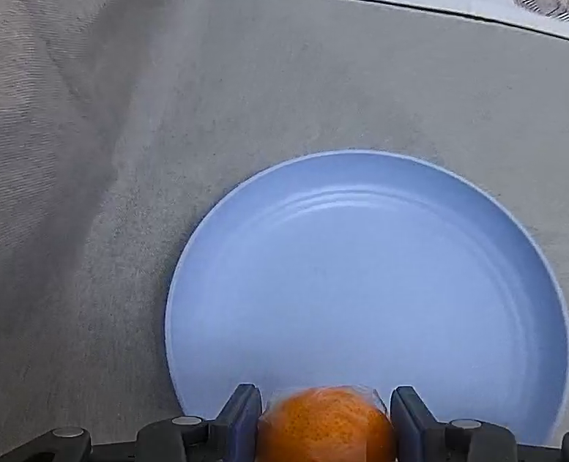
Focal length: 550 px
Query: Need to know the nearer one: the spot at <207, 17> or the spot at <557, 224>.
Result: spot at <557, 224>
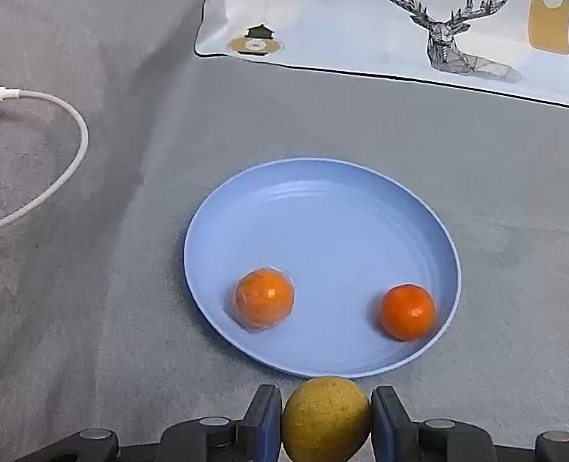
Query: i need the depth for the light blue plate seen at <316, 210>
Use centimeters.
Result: 43.0
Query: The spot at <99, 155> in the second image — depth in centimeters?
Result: 35.7
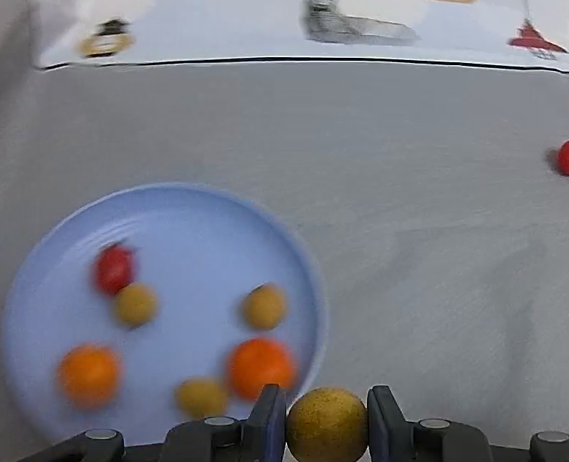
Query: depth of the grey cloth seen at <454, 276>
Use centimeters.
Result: 37.0
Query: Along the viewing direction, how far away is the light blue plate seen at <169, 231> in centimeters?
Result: 36.6
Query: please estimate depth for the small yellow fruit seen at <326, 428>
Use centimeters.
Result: 12.5
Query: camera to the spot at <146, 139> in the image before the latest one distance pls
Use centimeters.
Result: 45.0
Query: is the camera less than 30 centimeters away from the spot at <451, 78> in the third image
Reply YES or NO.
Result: NO
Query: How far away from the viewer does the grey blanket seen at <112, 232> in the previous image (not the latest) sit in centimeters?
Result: 39.4
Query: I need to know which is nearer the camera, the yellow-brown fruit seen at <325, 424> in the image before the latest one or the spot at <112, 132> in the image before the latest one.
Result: yellow-brown fruit seen at <325, 424> in the image before the latest one
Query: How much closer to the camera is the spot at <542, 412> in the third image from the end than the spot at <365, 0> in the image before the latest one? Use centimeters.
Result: 44.0
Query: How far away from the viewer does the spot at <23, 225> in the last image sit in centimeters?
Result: 37.8
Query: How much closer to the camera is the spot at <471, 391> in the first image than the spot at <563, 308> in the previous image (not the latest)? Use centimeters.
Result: 14.5
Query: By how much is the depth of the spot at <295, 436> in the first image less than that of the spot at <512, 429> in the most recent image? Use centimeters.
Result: 17.8
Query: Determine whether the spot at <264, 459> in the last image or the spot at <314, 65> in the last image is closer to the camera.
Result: spot at <264, 459> in the last image
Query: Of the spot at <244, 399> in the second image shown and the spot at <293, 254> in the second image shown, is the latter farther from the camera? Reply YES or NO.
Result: YES
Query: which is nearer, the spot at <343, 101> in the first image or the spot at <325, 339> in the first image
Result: spot at <325, 339> in the first image
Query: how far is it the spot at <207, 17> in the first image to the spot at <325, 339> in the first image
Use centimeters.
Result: 26.1
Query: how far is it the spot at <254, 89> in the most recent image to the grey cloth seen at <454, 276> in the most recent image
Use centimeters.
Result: 24.5
